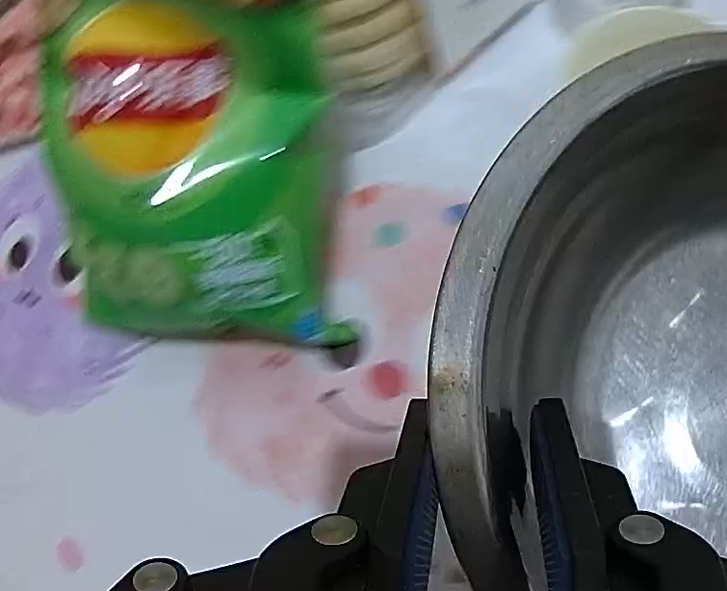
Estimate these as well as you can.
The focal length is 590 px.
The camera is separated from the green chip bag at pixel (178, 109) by 8 in.
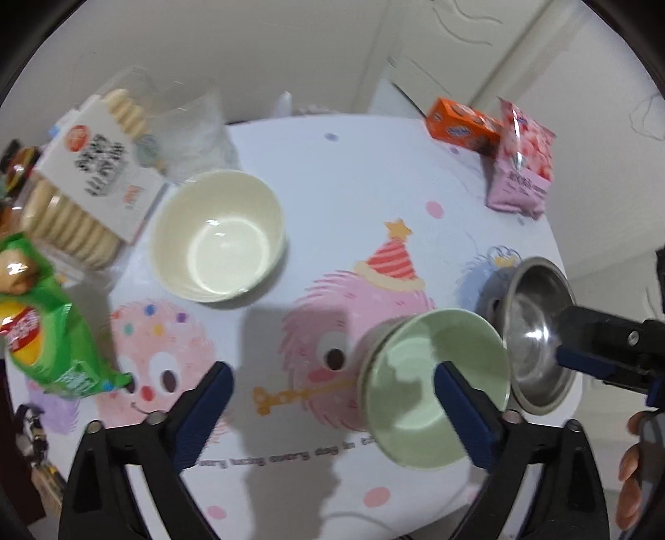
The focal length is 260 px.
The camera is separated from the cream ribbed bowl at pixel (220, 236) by 9 in.
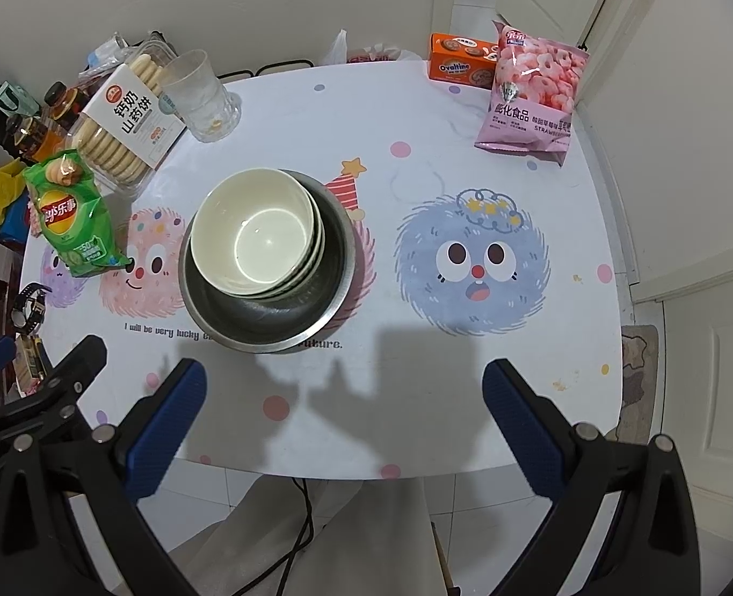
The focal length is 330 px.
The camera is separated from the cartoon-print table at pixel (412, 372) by 13 in.
